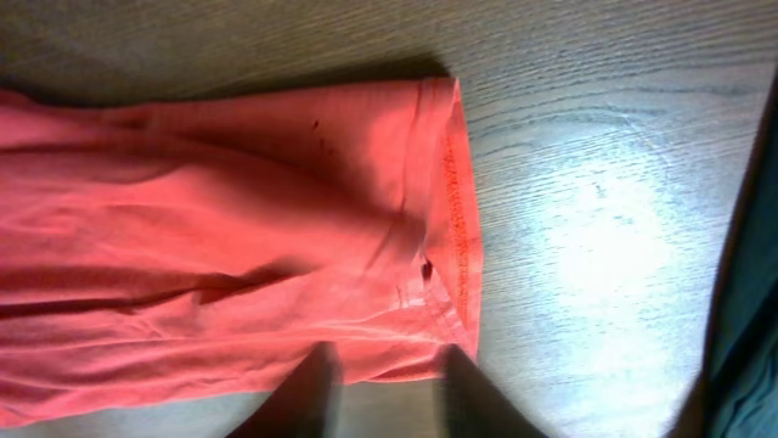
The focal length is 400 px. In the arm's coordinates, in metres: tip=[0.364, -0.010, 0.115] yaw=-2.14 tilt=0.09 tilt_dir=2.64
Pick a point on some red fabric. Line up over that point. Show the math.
Red fabric: at (234, 230)
Going straight down, the gripper lands at: (385, 178)
Gap right in the picture ≈ -0.078 m
Gap up in the picture ≈ -0.028 m
Picture right, in the arm's axes = (cos(yaw), sin(yaw)) = (cos(-2.14), sin(-2.14)) = (-0.539, -0.842)
Picture up, in the arm's axes = (-sin(yaw), cos(yaw)) = (0.842, -0.539)
Move = gap right × picture right + gap up × picture up = -0.078 × (-0.539, -0.842) + (-0.028) × (0.842, -0.539) = (0.018, 0.081) m
New position = tip + move = (0.364, -0.010) + (0.018, 0.081) = (0.382, 0.071) m
Distance to move = √(0.018² + 0.081²) = 0.083 m
Lined up already (within 0.02 m)? 0.083 ≥ 0.02, so no
